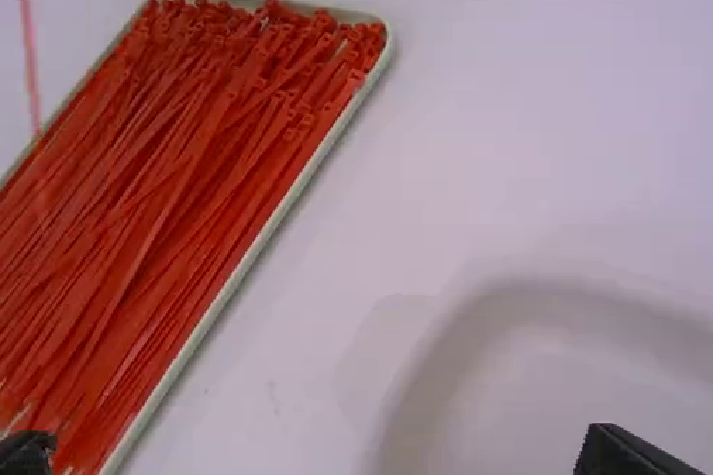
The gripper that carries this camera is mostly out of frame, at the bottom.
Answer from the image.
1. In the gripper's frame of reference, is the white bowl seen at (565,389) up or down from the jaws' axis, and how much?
0.082 meters down
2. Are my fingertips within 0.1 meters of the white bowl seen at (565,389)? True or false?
False
